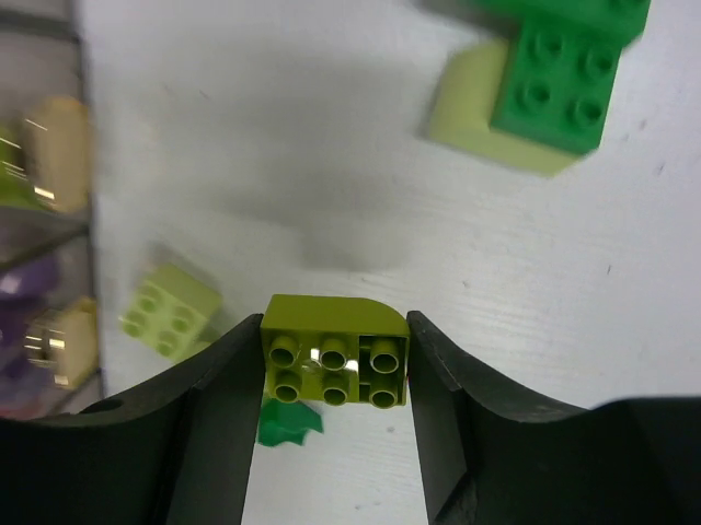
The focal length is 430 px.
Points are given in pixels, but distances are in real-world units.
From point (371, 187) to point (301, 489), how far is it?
18.1cm

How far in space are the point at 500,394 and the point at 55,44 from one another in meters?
0.183

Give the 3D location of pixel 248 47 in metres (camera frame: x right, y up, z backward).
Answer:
(-0.039, 0.081, -0.160)

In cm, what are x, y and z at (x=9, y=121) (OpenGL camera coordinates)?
(-10.9, 4.6, -13.6)

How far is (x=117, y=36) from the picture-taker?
161mm

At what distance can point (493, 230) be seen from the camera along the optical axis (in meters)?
0.180

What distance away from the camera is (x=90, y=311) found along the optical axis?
19.1 centimetres

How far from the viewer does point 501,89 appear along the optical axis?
133mm

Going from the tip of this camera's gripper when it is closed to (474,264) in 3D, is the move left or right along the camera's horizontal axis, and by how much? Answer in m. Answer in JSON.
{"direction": "right", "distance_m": 0.058}

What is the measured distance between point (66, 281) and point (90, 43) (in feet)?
0.317

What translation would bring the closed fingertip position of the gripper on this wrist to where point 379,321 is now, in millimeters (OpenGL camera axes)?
(14, 2, 14)

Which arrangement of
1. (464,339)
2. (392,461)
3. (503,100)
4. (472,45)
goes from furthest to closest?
(392,461)
(464,339)
(472,45)
(503,100)

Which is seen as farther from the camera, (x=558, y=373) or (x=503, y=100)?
(x=558, y=373)

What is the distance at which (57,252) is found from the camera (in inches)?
6.87

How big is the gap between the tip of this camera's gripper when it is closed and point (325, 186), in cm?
6.0

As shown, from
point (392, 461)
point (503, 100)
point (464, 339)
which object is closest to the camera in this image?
point (503, 100)

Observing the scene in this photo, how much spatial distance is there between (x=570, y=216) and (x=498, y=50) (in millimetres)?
74

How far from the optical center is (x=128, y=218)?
0.191m

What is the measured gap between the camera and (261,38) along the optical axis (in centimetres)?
15.8

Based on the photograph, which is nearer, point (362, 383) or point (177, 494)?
point (177, 494)

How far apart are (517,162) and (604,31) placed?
44 millimetres

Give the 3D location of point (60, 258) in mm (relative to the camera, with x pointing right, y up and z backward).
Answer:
(-121, 3, -178)

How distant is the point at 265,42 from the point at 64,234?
0.369 ft

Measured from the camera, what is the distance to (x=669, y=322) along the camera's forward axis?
19.0 centimetres

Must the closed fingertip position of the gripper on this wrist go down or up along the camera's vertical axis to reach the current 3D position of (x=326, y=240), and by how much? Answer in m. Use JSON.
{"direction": "up", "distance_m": 0.030}

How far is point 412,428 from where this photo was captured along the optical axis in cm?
22.5

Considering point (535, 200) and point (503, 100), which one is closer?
point (503, 100)
